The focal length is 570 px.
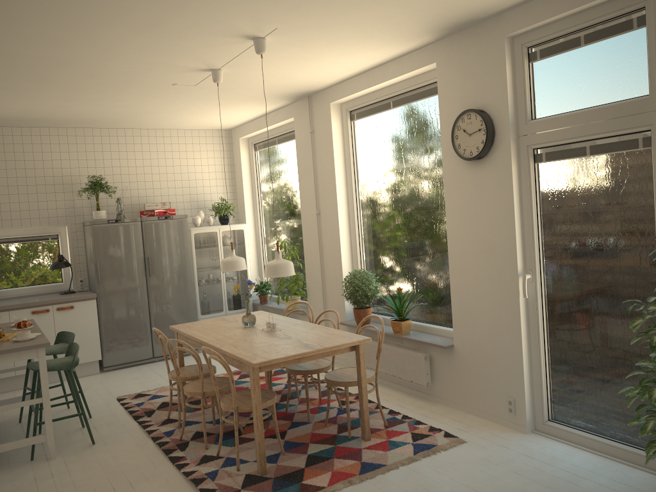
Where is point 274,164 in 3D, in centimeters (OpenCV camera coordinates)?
(-69, -99, 728)

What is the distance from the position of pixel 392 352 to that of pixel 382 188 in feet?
5.06

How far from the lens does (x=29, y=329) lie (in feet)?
15.5

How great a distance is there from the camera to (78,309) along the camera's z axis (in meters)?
6.36

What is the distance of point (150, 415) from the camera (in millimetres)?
4930

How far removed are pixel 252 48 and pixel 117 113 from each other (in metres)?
2.62

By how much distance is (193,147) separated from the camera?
7627mm

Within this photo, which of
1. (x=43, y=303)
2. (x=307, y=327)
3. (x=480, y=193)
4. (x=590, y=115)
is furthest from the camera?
(x=43, y=303)

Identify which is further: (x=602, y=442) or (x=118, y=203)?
(x=118, y=203)

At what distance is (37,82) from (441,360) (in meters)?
4.04

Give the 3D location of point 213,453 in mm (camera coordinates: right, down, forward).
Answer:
(-811, 1495, 4006)

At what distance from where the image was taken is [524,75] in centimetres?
384

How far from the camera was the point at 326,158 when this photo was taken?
232 inches

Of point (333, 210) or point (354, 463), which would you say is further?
point (333, 210)

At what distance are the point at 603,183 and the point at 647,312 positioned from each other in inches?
36.9

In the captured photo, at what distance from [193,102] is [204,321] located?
2.35 m

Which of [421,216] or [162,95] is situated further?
[162,95]

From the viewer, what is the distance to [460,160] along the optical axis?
4280 mm

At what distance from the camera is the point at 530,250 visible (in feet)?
12.9

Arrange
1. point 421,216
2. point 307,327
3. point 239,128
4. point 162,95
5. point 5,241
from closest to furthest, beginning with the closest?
point 307,327 → point 421,216 → point 162,95 → point 5,241 → point 239,128

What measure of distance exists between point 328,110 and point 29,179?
143 inches

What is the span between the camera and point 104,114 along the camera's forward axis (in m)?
6.19

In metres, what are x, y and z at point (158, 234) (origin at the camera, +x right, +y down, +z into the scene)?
(-2.05, -0.09, 6.86)
